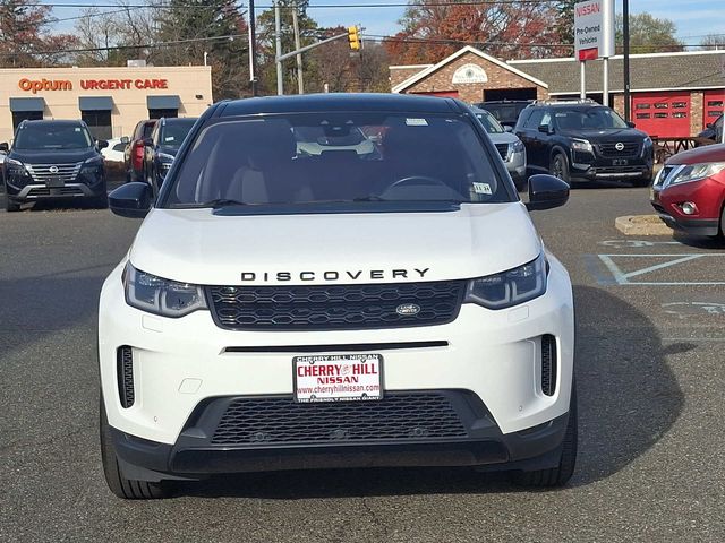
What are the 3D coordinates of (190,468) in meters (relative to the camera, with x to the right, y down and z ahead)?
(-0.65, 0.75, 4.08)

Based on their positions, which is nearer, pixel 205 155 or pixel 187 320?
pixel 187 320

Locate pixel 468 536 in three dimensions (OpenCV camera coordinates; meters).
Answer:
(0.42, 1.04, 4.20)

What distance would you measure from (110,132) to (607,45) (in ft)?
102

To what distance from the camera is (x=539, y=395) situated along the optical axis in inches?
164

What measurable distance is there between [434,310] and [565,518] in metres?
1.08

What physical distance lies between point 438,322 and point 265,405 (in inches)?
28.2

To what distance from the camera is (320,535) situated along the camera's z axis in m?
4.25

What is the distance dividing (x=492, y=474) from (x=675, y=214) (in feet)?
25.8

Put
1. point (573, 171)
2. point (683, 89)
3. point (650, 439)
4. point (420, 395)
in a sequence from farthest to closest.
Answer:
point (683, 89) → point (573, 171) → point (650, 439) → point (420, 395)

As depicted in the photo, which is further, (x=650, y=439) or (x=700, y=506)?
(x=650, y=439)

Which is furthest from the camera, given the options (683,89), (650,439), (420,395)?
(683,89)

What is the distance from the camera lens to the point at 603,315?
28.5ft

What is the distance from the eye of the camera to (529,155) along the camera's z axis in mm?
23469

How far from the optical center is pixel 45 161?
19.0 m

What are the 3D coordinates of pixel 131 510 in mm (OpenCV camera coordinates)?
(-979, 1018, 4547)

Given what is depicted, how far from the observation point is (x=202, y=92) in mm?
56188

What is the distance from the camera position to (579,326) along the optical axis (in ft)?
27.1

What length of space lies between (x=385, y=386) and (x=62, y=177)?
16139 millimetres

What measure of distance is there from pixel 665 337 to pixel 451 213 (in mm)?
3626

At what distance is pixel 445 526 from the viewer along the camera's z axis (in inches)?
170

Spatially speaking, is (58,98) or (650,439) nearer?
(650,439)

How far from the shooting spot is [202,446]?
158 inches
